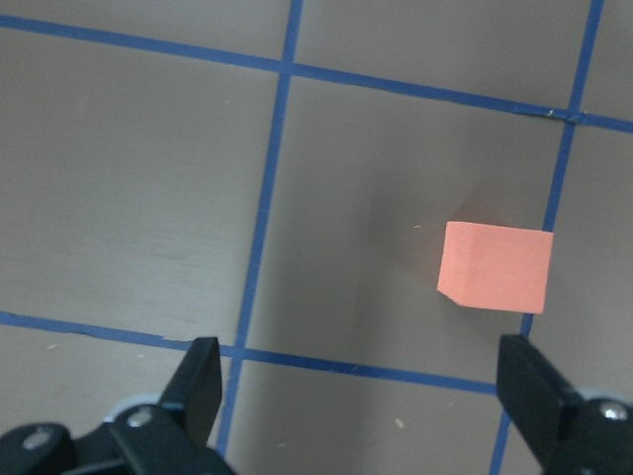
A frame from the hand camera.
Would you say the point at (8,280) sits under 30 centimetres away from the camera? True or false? False.
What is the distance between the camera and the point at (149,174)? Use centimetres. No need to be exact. 38 centimetres.
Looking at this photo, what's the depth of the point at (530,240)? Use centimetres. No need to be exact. 33 centimetres.
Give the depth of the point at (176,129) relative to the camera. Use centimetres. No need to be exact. 38 centimetres.
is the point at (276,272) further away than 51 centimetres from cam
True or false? False.
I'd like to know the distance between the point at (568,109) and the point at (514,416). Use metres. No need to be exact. 0.34 metres.
